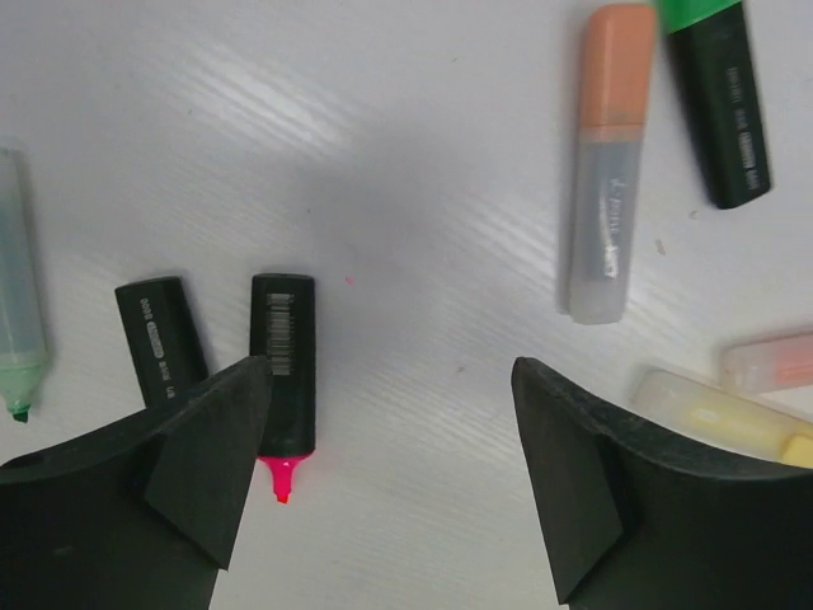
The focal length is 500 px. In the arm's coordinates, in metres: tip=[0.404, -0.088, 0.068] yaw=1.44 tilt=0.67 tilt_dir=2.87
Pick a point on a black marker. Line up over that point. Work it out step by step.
Black marker: pixel (283, 299)
Where the gripper would land: (380, 319)
Gap right in the image ≈ -0.037 m
Gap up in the image ≈ 0.012 m
Image right, in the arm's axes = (cos(yaw), sin(yaw)) = (cos(1.44), sin(1.44)) = (0.130, 0.991)
Image up, in the arm's axes = (-sin(yaw), cos(yaw)) = (-0.991, 0.130)
Move = gap right × image right + gap up × image up = -0.037 × (0.130, 0.991) + 0.012 × (-0.991, 0.130) = (-0.017, -0.035) m
Goal = tip + move = (0.404, -0.088) + (-0.017, -0.035) = (0.387, -0.123) m
Distance to move = √((-0.017)² + (-0.035)²) = 0.039 m
Already lined up (within 0.02 m)? 0.039 ≥ 0.02, so no
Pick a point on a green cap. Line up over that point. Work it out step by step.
Green cap: pixel (681, 18)
Where the gripper would land: (380, 319)
Gap right in the image ≈ 0.109 m
Gap up in the image ≈ 0.112 m
Image right, in the arm's axes = (cos(yaw), sin(yaw)) = (cos(1.44), sin(1.44)) = (0.130, 0.991)
Image up, in the arm's axes = (-sin(yaw), cos(yaw)) = (-0.991, 0.130)
Move = gap right × image right + gap up × image up = 0.109 × (0.130, 0.991) + 0.112 × (-0.991, 0.130) = (-0.097, 0.123) m
Goal = tip + move = (0.404, -0.088) + (-0.097, 0.123) = (0.307, 0.035) m
Distance to move = √((-0.097)² + 0.123²) = 0.157 m
Already lined up (within 0.02 m)? 0.157 ≥ 0.02, so no
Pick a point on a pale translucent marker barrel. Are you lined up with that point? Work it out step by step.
Pale translucent marker barrel: pixel (760, 367)
Where the gripper would land: (380, 319)
Gap right in the image ≈ 0.170 m
Gap up in the image ≈ -0.025 m
Image right, in the arm's axes = (cos(yaw), sin(yaw)) = (cos(1.44), sin(1.44)) = (0.130, 0.991)
Image up, in the arm's axes = (-sin(yaw), cos(yaw)) = (-0.991, 0.130)
Move = gap right × image right + gap up × image up = 0.170 × (0.130, 0.991) + (-0.025) × (-0.991, 0.130) = (0.047, 0.165) m
Goal = tip + move = (0.404, -0.088) + (0.047, 0.165) = (0.451, 0.077) m
Distance to move = √(0.047² + 0.165²) = 0.172 m
Lined up (within 0.02 m)? 0.172 ≥ 0.02, so no
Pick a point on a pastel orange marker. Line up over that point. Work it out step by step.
Pastel orange marker: pixel (623, 31)
Where the gripper would land: (380, 319)
Gap right in the image ≈ 0.085 m
Gap up in the image ≈ 0.106 m
Image right, in the arm's axes = (cos(yaw), sin(yaw)) = (cos(1.44), sin(1.44)) = (0.130, 0.991)
Image up, in the arm's axes = (-sin(yaw), cos(yaw)) = (-0.991, 0.130)
Move = gap right × image right + gap up × image up = 0.085 × (0.130, 0.991) + 0.106 × (-0.991, 0.130) = (-0.094, 0.098) m
Goal = tip + move = (0.404, -0.088) + (-0.094, 0.098) = (0.310, 0.010) m
Distance to move = √((-0.094)² + 0.098²) = 0.136 m
Already lined up (within 0.02 m)? 0.136 ≥ 0.02, so no
